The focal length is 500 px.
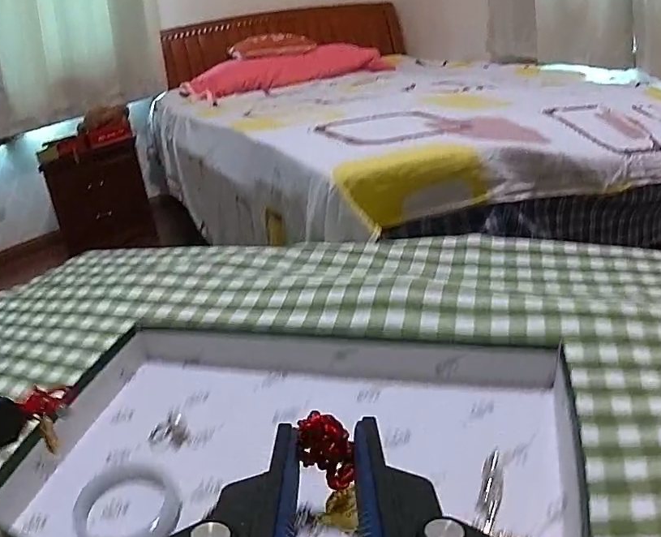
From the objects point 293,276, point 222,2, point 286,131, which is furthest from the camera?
point 222,2

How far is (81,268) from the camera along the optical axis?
674mm

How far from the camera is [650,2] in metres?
1.237

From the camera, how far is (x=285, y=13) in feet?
8.082

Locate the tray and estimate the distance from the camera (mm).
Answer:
[566,419], 254 mm

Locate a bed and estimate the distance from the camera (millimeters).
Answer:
(443, 149), 661 millimeters

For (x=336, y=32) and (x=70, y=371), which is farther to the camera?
(x=336, y=32)

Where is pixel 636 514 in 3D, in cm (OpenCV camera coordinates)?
(16.7, 12.8, 20.6)

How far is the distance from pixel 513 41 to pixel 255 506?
223.8cm

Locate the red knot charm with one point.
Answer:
(327, 455)

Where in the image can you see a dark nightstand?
(98, 193)

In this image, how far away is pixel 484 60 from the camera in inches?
87.17

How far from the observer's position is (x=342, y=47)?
2.261 m

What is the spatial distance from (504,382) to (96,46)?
2.465 m

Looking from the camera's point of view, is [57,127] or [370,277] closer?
[370,277]

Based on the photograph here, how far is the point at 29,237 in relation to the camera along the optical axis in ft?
7.494

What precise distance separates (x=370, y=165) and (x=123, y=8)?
2.109 m

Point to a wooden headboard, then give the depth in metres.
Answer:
(280,21), 2.461 metres

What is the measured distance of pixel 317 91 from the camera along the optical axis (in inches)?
63.27

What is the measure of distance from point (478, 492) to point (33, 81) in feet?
8.242

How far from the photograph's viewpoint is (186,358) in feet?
1.267

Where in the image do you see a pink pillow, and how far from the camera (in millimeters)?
[281, 72], 2071 millimeters

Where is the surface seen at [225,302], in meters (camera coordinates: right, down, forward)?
(-0.102, 0.033, 0.474)
